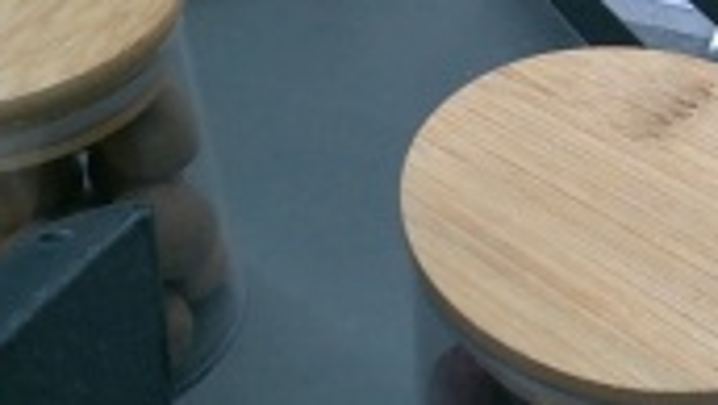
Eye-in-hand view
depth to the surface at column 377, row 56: 28.6 centimeters
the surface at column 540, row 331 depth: 10.0 centimeters
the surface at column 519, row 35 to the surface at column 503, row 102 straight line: 16.8 centimeters
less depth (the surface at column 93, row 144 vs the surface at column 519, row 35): the surface at column 93, row 144
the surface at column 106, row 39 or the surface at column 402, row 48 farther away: the surface at column 402, row 48
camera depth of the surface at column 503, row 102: 12.9 centimeters
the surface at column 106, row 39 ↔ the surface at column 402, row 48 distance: 15.2 centimeters
